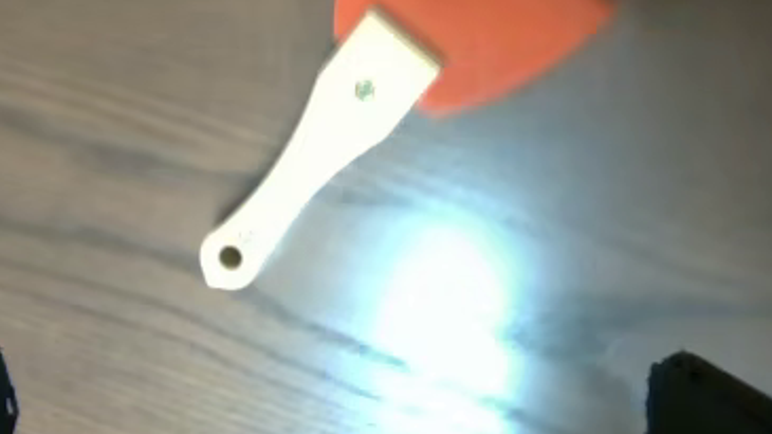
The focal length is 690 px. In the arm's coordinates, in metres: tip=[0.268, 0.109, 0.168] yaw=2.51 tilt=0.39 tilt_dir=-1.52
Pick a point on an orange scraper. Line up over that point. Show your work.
Orange scraper: at (468, 9)
Going straight down, the gripper lands at: (444, 165)
Gap right in the picture ~ 0.006 m
Gap up in the picture ~ 0.059 m
Picture right, in the arm's axes = (cos(yaw), sin(yaw)) = (cos(2.51), sin(2.51)) = (-0.807, 0.590)
Picture up, in the arm's axes = (-sin(yaw), cos(yaw)) = (-0.590, -0.807)
Move = gap right * picture right + gap up * picture up = 0.006 * (-0.807, 0.590) + 0.059 * (-0.590, -0.807) = (-0.040, -0.044) m
Target = tip + move = (0.268, 0.109) + (-0.040, -0.044) = (0.228, 0.065) m
Distance to move = sqrt((-0.040)**2 + (-0.044)**2) = 0.059 m
Already lined up (within 0.02 m)? 0.059 >= 0.02, so no
